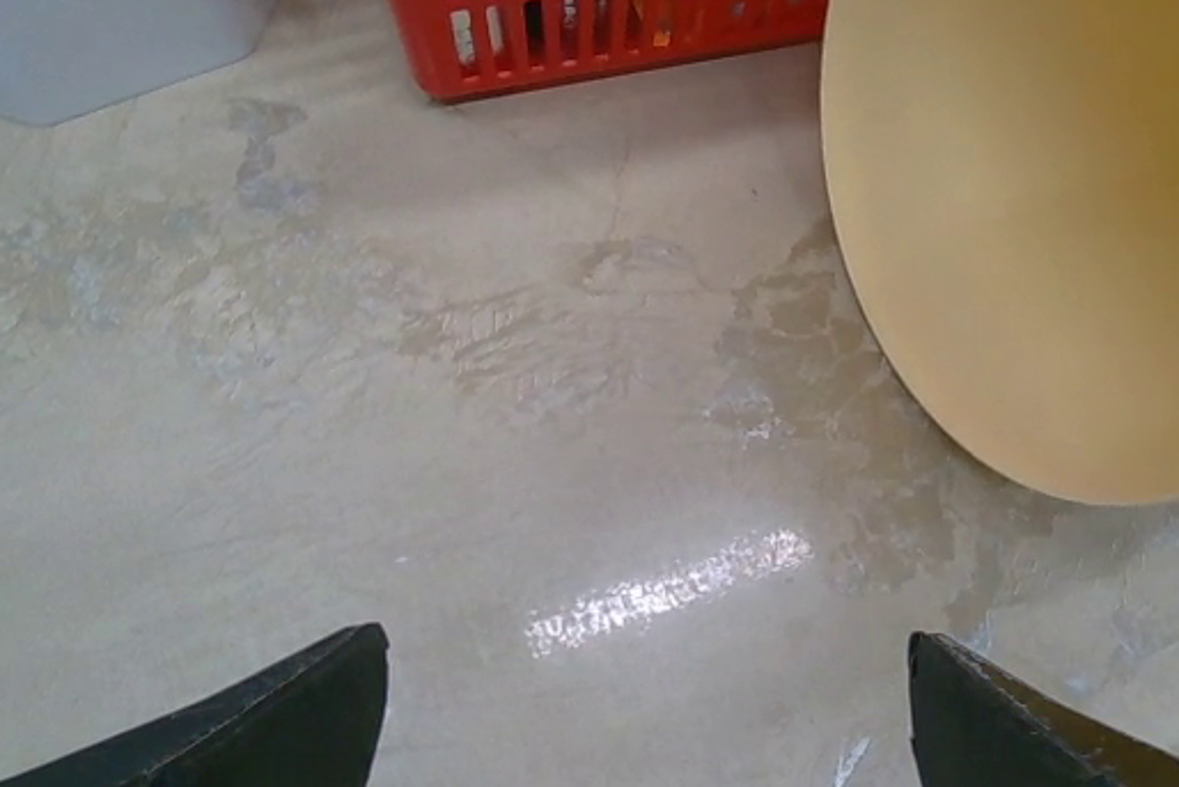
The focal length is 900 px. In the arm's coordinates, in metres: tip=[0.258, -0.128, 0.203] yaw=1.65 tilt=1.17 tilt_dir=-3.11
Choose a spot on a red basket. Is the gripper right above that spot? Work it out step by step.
Red basket: at (629, 5)
Going straight down, the gripper lands at: (600, 732)
Error right in the image ≈ -0.001 m
Error up in the image ≈ 0.291 m
Image right, in the arm's axes = (cos(yaw), sin(yaw)) = (cos(1.65), sin(1.65)) = (-0.079, 0.997)
Image up, in the arm's axes = (-sin(yaw), cos(yaw)) = (-0.997, -0.079)
Move = error right × image right + error up × image up = -0.001 × (-0.079, 0.997) + 0.291 × (-0.997, -0.079) = (-0.290, -0.024) m
New position = tip + move = (0.258, -0.128) + (-0.290, -0.024) = (-0.032, -0.152) m
Distance to move = √((-0.290)² + (-0.024)²) = 0.291 m
Lined up (within 0.02 m)? 0.291 ≥ 0.02, so no
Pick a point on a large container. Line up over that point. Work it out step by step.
Large container: at (69, 28)
Going straight down, the gripper lands at: (600, 732)
Error right in the image ≈ -0.211 m
Error up in the image ≈ 0.249 m
Image right, in the arm's axes = (cos(yaw), sin(yaw)) = (cos(1.65), sin(1.65)) = (-0.079, 0.997)
Image up, in the arm's axes = (-sin(yaw), cos(yaw)) = (-0.997, -0.079)
Move = error right × image right + error up × image up = -0.211 × (-0.079, 0.997) + 0.249 × (-0.997, -0.079) = (-0.232, -0.230) m
New position = tip + move = (0.258, -0.128) + (-0.232, -0.230) = (0.026, -0.358) m
Distance to move = √((-0.232)² + (-0.230)²) = 0.327 m
Lined up before moving (within 0.02 m)? 0.327 ≥ 0.02, so no
